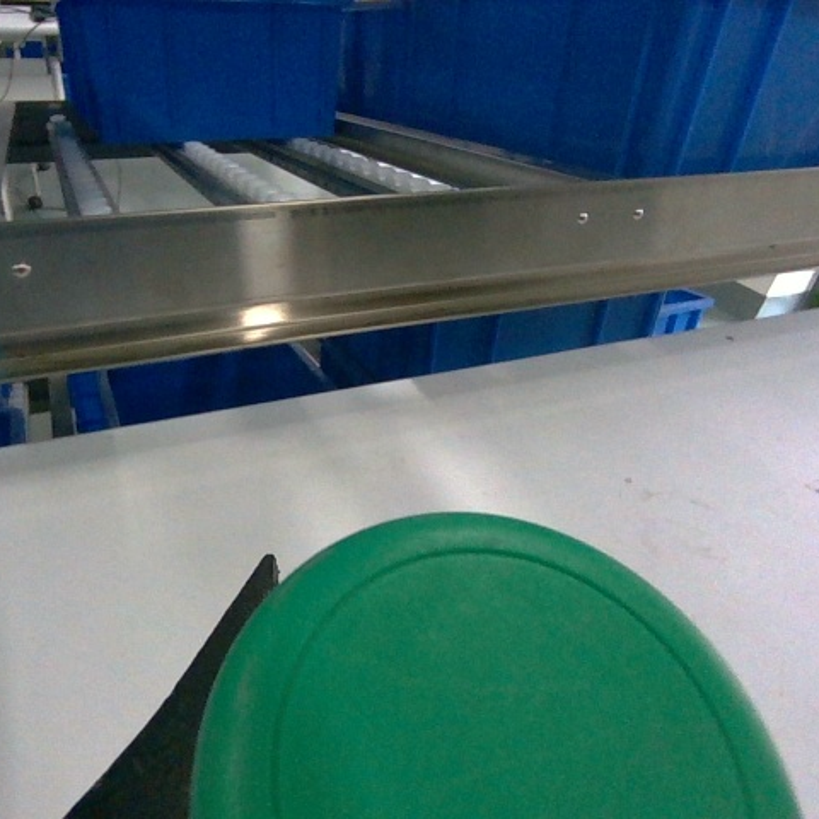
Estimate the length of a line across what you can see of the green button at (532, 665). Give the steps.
Physical span ≈ 5.5 cm
Edges: (220, 665), (726, 665)
Span in pixels = 726 − 220 = 506 px
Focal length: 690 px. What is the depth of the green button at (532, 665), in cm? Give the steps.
Depth = focal length × physical span / span in pixels = 690 × 5.5 / 506 = 7.5 cm
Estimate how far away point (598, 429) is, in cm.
57.3
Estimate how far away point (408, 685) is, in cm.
7.3
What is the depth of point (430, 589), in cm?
7.9
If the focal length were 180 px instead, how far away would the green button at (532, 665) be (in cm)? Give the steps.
Depth = focal length × physical span / span in pixels = 180 × 5.5 / 506 = 2.0 cm
